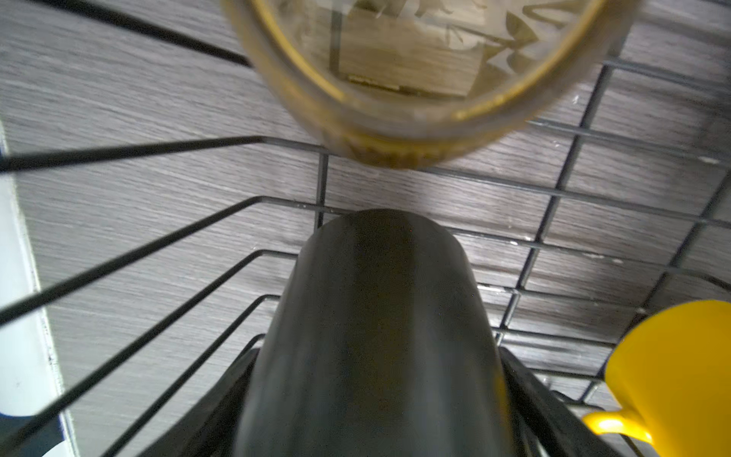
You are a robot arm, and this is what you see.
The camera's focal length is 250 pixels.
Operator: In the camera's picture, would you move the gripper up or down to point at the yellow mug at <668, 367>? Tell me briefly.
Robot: Down, in its own frame.
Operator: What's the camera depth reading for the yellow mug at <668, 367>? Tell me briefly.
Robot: 0.128 meters.
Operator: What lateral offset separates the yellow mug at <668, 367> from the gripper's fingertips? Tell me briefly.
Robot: About 0.149 meters right, I think.
